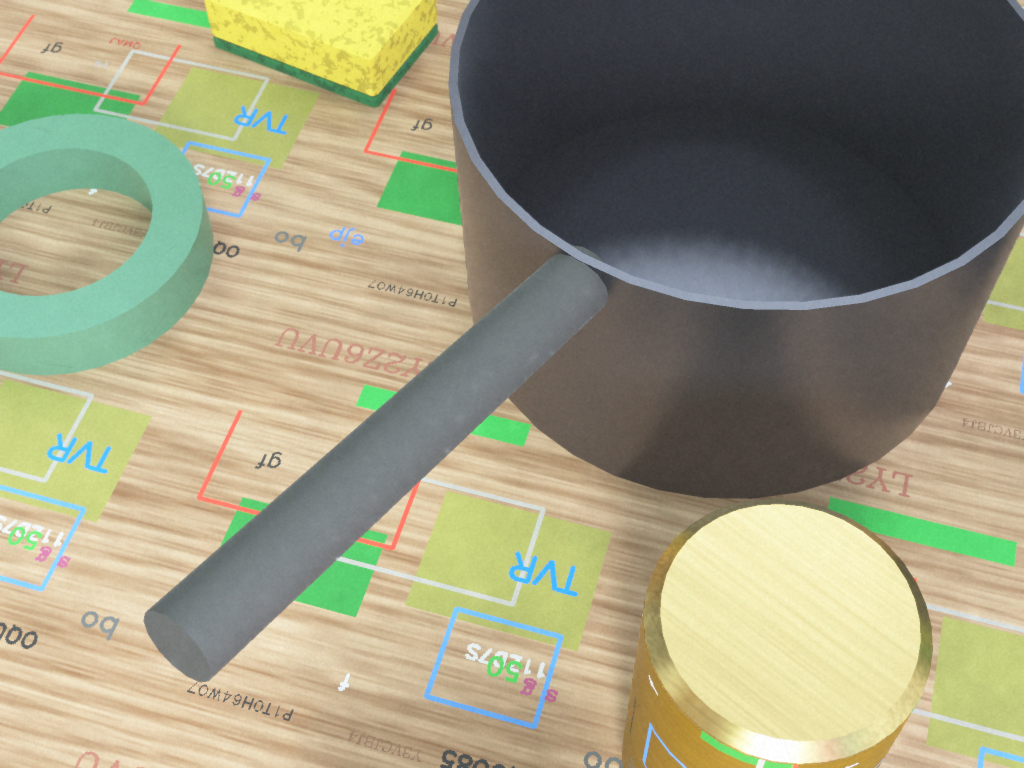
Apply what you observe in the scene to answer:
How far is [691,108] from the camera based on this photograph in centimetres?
61.3

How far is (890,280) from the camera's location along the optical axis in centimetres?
55.9

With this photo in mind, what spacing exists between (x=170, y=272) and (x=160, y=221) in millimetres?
27

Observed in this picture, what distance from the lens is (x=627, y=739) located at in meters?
0.428

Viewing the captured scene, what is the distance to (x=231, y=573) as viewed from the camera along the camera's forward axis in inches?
13.21

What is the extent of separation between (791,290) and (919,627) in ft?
0.720

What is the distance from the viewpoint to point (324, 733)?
461 mm

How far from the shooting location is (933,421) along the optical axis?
1.728 feet

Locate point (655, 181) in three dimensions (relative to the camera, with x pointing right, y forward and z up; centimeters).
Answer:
(6.0, 59.0, 8.4)

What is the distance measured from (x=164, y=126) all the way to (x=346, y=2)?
0.095 m

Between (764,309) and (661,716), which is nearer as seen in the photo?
(661,716)

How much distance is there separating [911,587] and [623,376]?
126mm

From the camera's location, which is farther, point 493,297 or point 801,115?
point 801,115

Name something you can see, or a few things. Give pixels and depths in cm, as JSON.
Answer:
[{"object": "can", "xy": [776, 644], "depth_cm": 35.9}]

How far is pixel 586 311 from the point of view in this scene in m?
0.421

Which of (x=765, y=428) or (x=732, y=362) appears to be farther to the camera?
(x=765, y=428)

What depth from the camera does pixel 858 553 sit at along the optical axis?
37.3cm

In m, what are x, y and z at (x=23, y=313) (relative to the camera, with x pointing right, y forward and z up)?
(-0.182, 0.529, 0.026)
